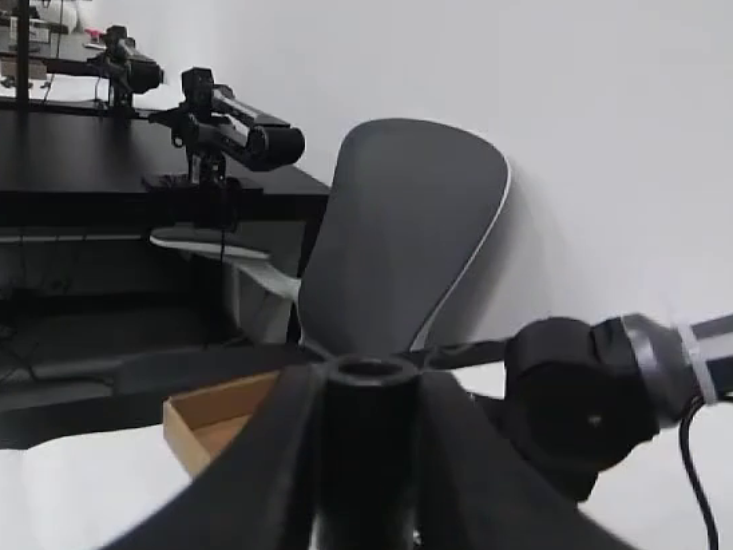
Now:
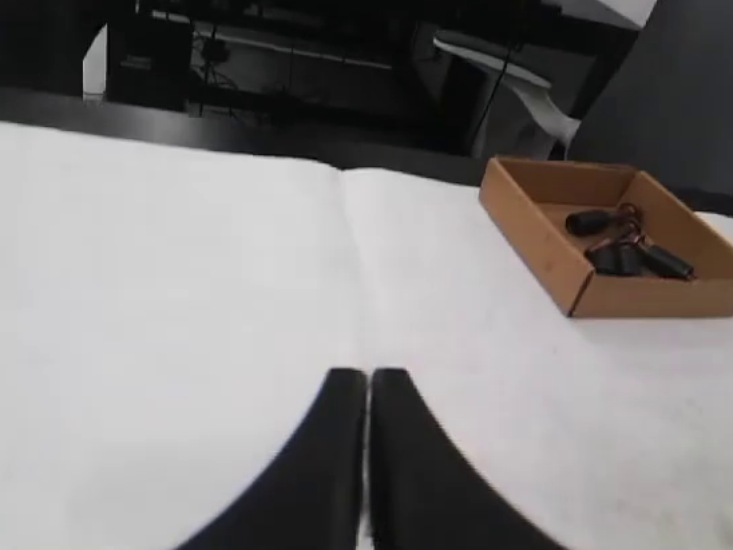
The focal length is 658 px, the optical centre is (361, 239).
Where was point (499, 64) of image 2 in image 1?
[217, 248]
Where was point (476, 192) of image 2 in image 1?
[161, 428]
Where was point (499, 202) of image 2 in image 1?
[175, 437]
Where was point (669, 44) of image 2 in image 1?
[349, 212]
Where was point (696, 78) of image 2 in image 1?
[372, 239]
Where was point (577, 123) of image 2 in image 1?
[299, 283]
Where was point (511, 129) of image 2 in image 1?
[256, 290]
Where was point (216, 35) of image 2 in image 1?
out of view
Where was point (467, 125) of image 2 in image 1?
[220, 284]
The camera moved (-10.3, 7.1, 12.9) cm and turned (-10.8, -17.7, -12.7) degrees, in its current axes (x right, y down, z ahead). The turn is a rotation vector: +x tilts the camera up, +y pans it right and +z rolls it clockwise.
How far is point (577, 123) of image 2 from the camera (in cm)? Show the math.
In image 1: (299, 283)
Lens distortion: small
With the camera's turn undone = (299, 283) rotated by (10.8, 17.7, 12.7) degrees = (510, 166)
Parallax in x = 510 - 577 = -67 px
Pixels from centre = 510 - 361 = 149 px
Depth = (focal length * move right - pixels from centre * move ahead) / parallax = (658 * (-10.3) - 149 * 12.9) / (-67) = (-6777.4 - 1922.1) / (-67) = -8699.5 / (-67) = 129.8 cm
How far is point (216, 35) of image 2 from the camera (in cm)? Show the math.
In image 1: out of view, so can't triangulate
Depth by eye ~ 292.4 cm
